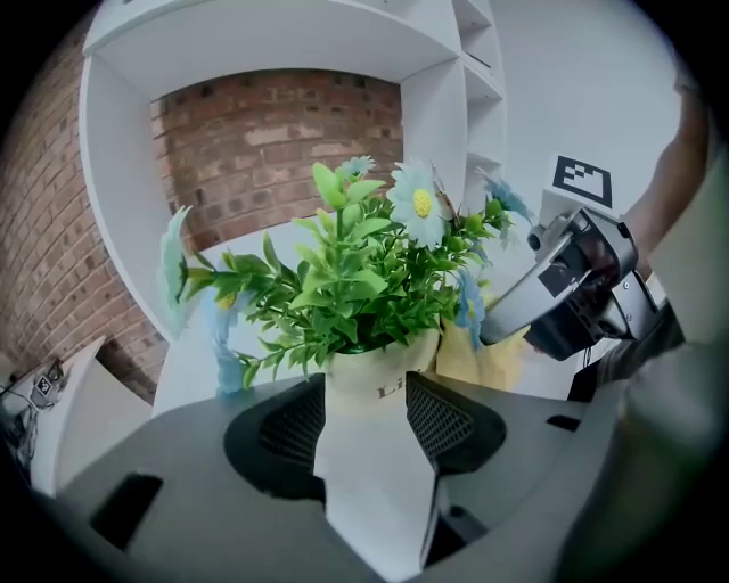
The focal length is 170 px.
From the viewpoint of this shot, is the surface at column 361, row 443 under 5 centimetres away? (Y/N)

N

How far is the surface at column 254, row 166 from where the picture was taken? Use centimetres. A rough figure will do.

37 centimetres

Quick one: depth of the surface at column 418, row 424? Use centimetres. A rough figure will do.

8 centimetres

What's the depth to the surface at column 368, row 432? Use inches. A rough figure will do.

5 inches

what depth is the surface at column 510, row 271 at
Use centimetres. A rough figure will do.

31 centimetres

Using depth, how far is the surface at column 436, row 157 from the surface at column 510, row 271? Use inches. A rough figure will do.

15 inches

